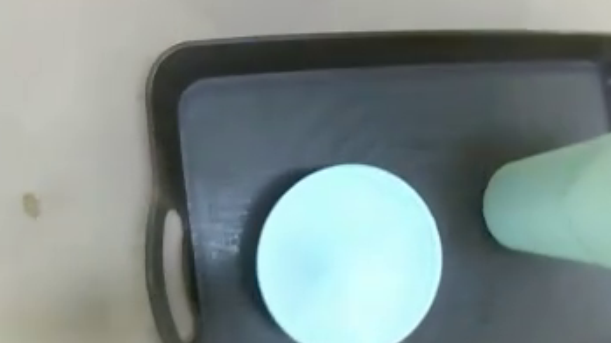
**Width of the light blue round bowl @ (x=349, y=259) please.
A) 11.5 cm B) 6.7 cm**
A

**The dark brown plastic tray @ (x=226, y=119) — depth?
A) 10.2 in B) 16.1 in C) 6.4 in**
B

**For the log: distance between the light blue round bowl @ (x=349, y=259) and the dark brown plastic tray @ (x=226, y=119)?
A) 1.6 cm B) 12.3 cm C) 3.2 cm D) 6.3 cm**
B

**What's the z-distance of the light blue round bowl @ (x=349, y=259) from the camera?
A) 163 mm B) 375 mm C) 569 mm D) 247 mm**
B

